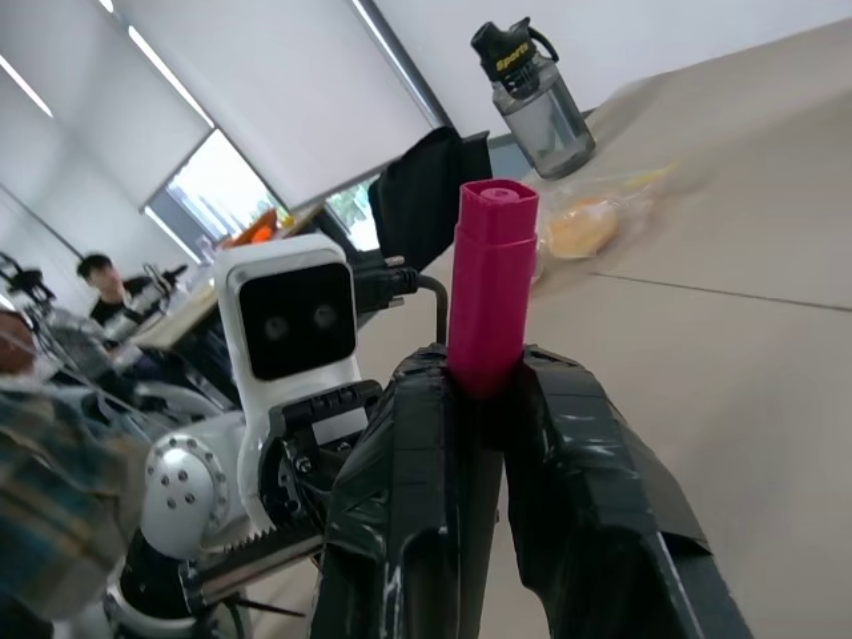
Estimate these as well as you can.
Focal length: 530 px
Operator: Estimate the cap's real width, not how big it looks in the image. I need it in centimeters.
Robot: 1.2 centimetres, roughly.
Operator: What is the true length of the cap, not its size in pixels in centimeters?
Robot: It comes to about 3.4 centimetres.
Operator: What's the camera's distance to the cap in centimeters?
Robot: That's 7.7 centimetres.
